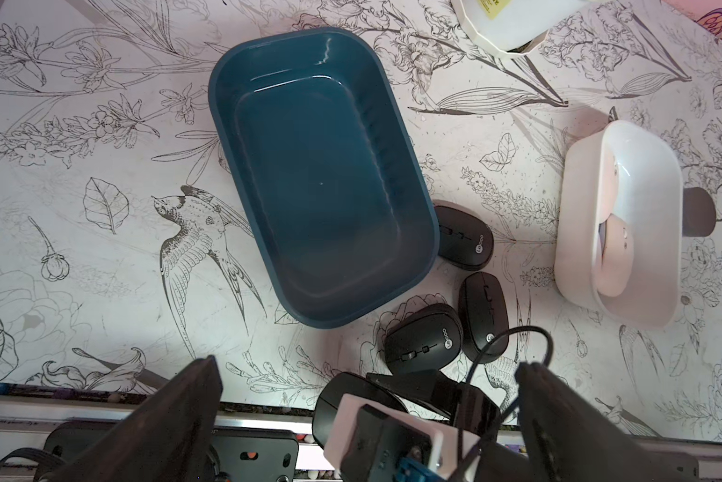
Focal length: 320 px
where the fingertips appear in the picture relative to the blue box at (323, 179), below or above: below
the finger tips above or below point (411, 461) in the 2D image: above
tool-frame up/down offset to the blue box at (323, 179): down by 4.8 cm
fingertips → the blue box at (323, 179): 26.4 cm
